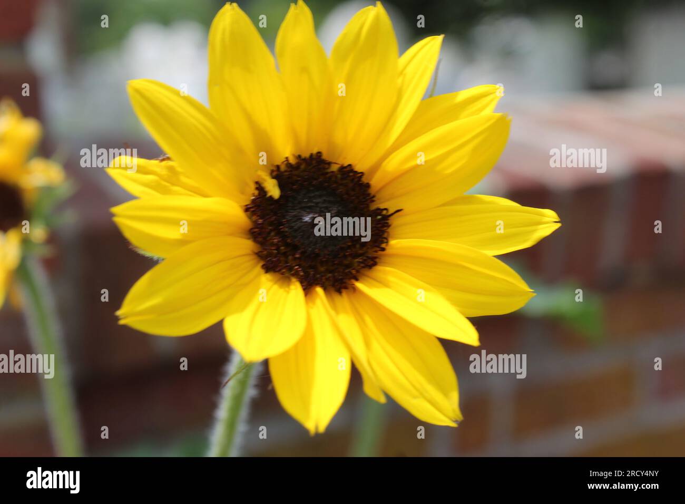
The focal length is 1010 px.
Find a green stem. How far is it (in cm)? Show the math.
Pixel: (50, 346)
Edges: (29, 257), (71, 456)
Span in the image = sqrt((71 - 29)**2 + (456 - 257)**2) = 203 px
True span ~ 7.6 cm
Depth = focal length * true span / span in the image = 1010 * 7.6 / 203 = 37.8 cm
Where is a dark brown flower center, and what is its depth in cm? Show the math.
Pixel: (317, 223)
Edges: (256, 189), (377, 255)
Span in the image = sqrt((377 - 256)**2 + (255 - 189)**2) = 138 px
True span ~ 4.0 cm
Depth = focal length * true span / span in the image = 1010 * 4.0 / 138 = 29.3 cm
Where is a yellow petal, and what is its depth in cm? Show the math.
Pixel: (478, 223)
Edges: (393, 223), (560, 225)
Span in the image = sqrt((560 - 393)**2 + (225 - 223)**2) = 167 px
True span ~ 4.5 cm
Depth = focal length * true span / span in the image = 1010 * 4.5 / 167 = 27.2 cm
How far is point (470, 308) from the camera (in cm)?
27.1
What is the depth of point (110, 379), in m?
0.492
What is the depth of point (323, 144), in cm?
28.6
